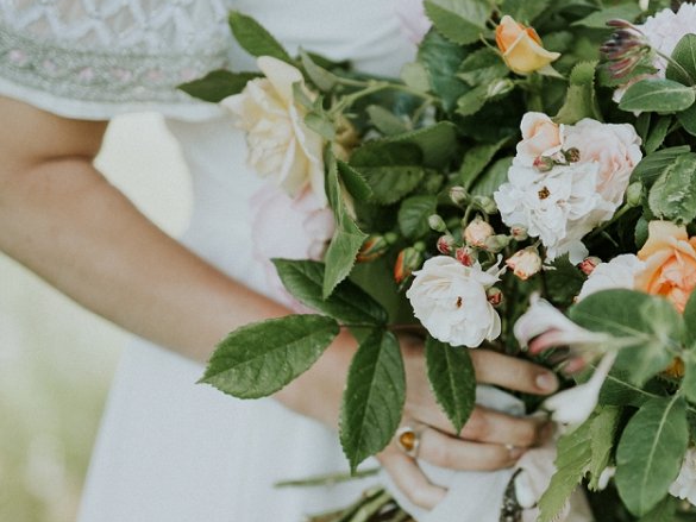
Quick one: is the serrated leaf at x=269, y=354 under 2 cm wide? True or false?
false
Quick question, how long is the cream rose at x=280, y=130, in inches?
Roughly 3.4 in.
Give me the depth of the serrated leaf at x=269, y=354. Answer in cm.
95.6 cm from the camera.
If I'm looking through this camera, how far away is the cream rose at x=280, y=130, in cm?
Its depth is about 100.5 cm.
